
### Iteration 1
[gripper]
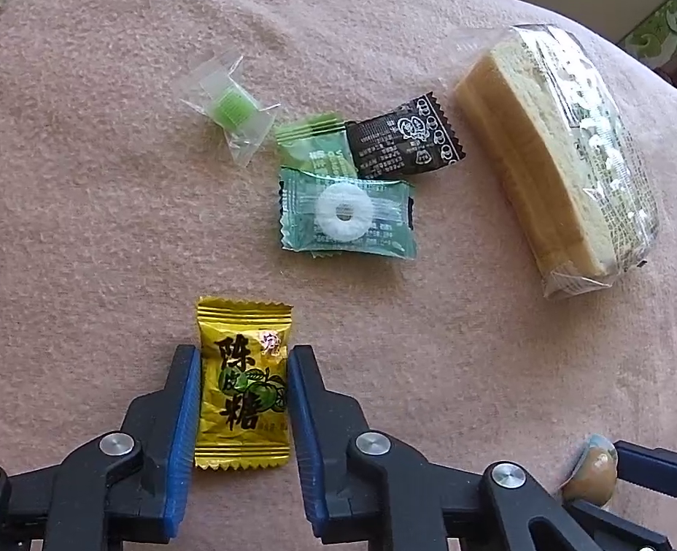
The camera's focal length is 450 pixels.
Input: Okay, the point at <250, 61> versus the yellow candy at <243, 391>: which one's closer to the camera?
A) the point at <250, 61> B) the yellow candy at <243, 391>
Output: B

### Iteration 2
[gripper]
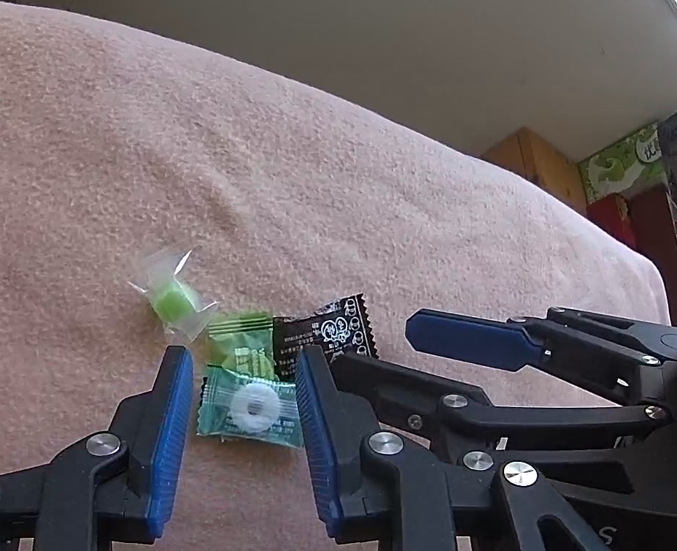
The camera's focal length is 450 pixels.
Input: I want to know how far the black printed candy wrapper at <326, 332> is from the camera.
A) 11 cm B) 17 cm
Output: B
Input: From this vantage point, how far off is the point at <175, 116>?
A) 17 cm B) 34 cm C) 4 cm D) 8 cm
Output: A
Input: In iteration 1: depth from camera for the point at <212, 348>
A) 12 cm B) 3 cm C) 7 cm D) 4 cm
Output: A
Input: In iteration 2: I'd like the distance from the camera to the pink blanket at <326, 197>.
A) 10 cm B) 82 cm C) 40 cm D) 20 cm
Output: D
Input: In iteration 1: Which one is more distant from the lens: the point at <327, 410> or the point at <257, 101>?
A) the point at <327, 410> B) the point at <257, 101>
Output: B
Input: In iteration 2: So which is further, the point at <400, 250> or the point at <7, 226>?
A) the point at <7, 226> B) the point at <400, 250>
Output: B
